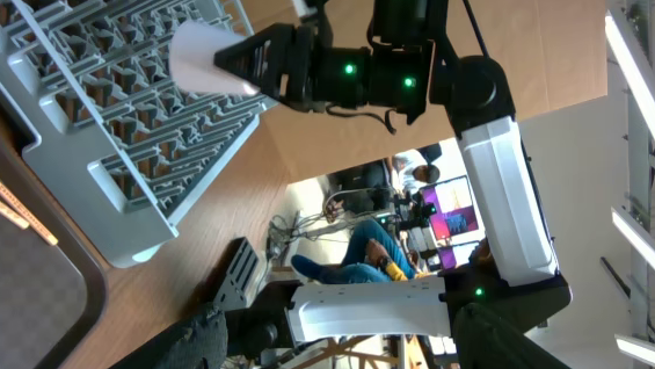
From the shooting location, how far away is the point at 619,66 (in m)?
3.028

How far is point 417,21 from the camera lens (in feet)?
1.107

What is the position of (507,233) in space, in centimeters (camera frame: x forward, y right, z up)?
(38.6, 18.8, -5.1)

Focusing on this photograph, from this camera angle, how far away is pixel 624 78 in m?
3.139

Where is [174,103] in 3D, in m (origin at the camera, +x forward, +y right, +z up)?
(0.592, -0.238, 0.125)

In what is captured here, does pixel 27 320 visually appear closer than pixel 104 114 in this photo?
Yes

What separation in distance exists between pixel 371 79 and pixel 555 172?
3.937 metres

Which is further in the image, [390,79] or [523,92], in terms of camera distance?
[523,92]

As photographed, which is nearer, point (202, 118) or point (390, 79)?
point (390, 79)

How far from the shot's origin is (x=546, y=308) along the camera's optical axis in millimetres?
384

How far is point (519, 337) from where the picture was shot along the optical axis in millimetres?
68

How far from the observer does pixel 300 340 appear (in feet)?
1.598

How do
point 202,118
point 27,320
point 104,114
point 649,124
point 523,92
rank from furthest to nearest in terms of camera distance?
point 649,124 → point 523,92 → point 202,118 → point 104,114 → point 27,320

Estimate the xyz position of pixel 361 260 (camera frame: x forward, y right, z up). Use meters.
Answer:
(2.200, 0.198, -0.445)

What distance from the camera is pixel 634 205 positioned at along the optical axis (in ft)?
11.304

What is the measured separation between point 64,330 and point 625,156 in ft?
14.241

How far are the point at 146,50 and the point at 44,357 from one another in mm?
373

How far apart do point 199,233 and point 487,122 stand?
468 mm

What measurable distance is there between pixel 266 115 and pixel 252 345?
24.02 inches

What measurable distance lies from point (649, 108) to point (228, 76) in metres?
3.323

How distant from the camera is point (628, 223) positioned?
3.358 meters

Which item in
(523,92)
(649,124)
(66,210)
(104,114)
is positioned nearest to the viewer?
(66,210)

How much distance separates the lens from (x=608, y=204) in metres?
3.694
